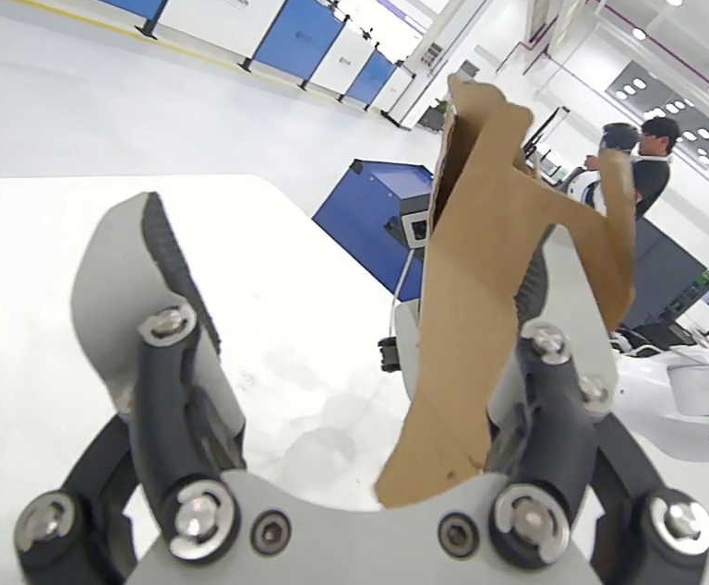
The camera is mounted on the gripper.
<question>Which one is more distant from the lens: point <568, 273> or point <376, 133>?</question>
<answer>Point <376, 133></answer>
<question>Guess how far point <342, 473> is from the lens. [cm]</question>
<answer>Approx. 44 centimetres</answer>
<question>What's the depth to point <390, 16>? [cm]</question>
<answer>Approx. 617 centimetres</answer>
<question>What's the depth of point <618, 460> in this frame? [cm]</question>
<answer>Approx. 8 centimetres</answer>
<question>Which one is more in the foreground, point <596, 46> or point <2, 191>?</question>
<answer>Point <2, 191></answer>
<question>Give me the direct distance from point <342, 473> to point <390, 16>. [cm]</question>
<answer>Approx. 721 centimetres</answer>
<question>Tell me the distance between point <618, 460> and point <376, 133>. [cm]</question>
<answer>Approx. 628 centimetres</answer>
